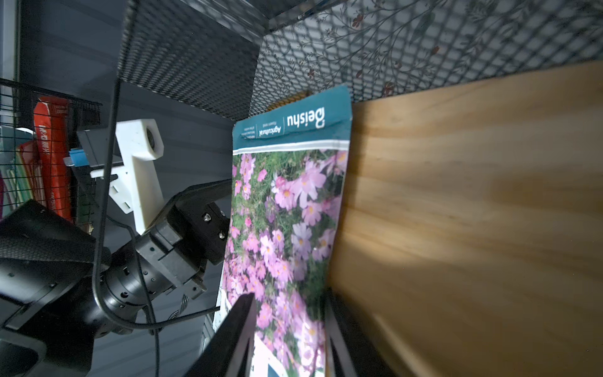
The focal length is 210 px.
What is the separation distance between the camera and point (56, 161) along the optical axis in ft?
0.82

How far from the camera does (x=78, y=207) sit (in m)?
0.28

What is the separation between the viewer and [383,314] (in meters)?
0.08

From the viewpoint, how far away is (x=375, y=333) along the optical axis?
79mm

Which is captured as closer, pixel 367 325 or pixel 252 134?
pixel 367 325

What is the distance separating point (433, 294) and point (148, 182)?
208 mm

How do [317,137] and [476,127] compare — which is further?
[317,137]

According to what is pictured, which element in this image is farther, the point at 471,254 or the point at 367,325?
the point at 367,325

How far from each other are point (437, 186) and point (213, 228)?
0.18 m

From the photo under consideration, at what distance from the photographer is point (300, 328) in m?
0.09

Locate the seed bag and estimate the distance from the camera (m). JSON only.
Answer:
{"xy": [286, 212], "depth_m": 0.103}

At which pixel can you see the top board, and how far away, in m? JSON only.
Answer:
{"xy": [457, 212], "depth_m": 0.063}

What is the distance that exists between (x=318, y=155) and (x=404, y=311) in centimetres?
6.1

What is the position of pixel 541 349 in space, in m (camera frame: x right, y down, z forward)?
(0.059, 0.036, 0.050)

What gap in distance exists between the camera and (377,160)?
8.1cm

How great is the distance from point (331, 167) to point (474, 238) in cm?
4.8

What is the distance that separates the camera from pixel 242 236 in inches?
5.59

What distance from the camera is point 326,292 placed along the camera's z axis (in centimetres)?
9.1

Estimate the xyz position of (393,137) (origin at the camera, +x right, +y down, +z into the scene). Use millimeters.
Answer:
(37, -16, 77)
